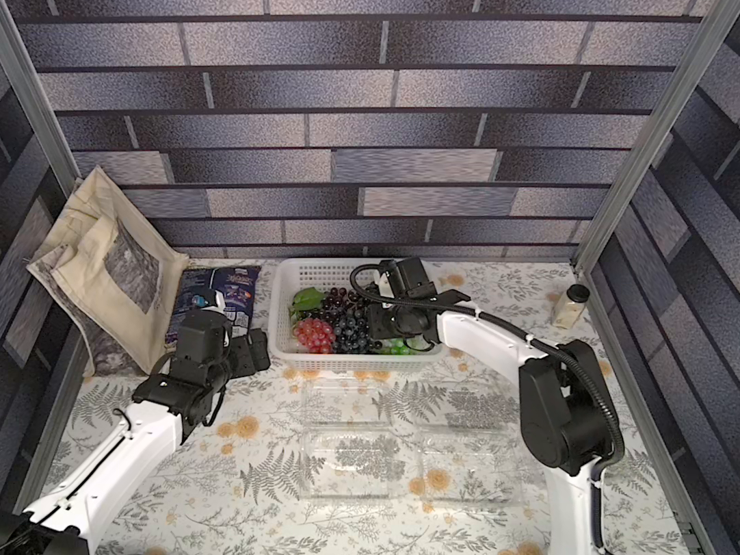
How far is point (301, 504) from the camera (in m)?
0.861
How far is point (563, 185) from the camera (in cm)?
111.6
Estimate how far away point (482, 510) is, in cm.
85.8
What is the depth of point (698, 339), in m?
0.890
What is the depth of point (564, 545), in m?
0.640
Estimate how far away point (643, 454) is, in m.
0.919
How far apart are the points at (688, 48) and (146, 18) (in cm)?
94.8
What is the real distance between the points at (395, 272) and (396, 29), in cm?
43.3
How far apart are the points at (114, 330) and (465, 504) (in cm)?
71.8
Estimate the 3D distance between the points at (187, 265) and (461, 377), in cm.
70.0
